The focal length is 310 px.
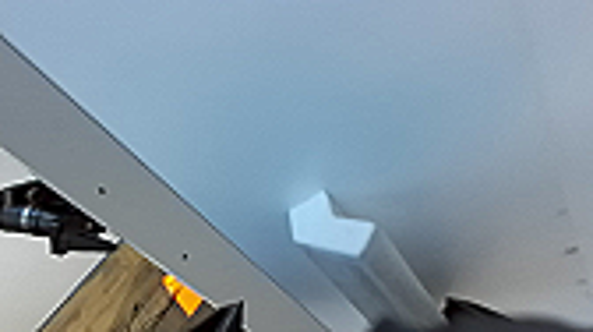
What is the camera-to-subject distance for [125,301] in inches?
89.04

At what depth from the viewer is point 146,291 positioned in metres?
2.21

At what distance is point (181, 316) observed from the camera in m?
1.80

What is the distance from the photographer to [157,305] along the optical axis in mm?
2005

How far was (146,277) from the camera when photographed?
7.737ft

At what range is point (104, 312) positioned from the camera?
92.19 inches
